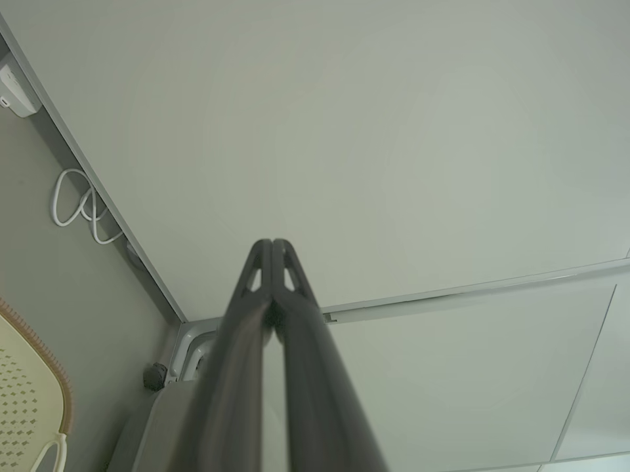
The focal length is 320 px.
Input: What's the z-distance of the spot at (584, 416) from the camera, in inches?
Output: I'd say 47.5 in.
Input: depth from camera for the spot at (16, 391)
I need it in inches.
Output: About 15.4 in from the camera.
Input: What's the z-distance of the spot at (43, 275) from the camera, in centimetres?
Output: The spot at (43, 275) sits about 55.5 cm away.
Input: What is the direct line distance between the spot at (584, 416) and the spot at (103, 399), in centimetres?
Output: roughly 155.1 cm
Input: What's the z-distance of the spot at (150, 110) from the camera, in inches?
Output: The depth is 22.5 in.
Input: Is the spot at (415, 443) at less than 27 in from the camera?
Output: No.
